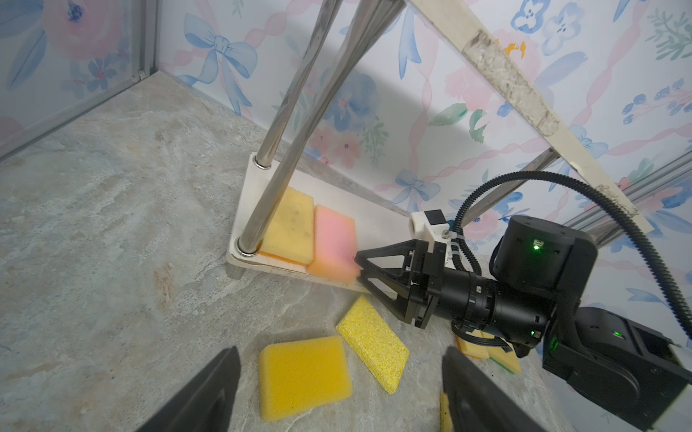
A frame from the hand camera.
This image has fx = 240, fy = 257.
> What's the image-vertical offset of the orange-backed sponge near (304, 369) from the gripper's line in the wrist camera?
Down: 19.9 cm.
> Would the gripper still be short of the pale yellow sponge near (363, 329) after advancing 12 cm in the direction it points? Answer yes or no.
Yes.
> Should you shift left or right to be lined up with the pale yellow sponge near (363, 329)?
Right.
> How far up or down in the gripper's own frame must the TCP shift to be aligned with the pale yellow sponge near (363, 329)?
Down: 23.1 cm.
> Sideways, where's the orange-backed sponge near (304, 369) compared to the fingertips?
Left: 4.2 cm.
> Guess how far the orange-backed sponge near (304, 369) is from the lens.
29.9 cm.
